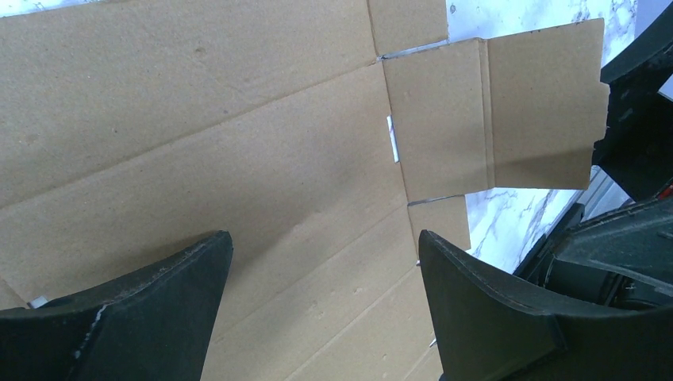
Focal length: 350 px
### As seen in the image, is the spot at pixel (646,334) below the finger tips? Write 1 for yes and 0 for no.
1

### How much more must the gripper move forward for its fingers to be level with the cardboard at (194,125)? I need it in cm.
2.6 cm

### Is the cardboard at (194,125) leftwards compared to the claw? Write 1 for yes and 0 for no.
1

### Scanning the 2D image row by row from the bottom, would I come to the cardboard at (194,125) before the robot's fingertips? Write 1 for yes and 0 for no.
0

